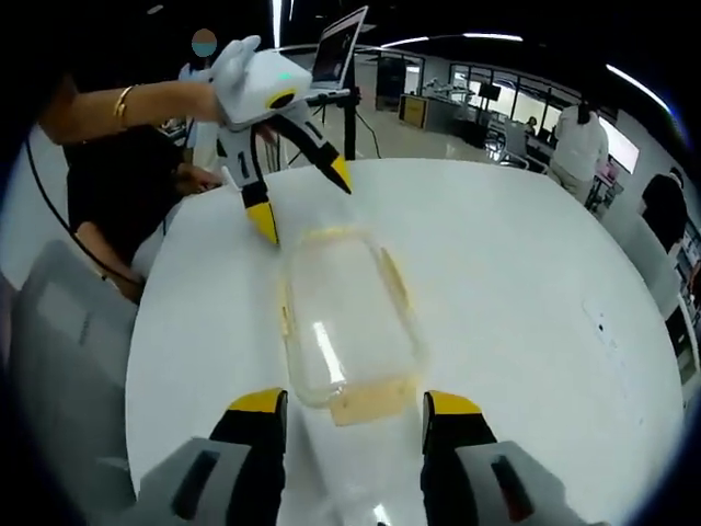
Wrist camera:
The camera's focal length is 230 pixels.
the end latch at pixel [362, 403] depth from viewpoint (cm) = 15.4
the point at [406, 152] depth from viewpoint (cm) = 257.7
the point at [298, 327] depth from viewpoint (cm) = 19.6
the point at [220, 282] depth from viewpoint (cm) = 22.7
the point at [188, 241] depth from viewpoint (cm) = 27.6
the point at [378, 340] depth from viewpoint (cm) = 18.9
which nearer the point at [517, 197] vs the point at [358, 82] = point at [517, 197]
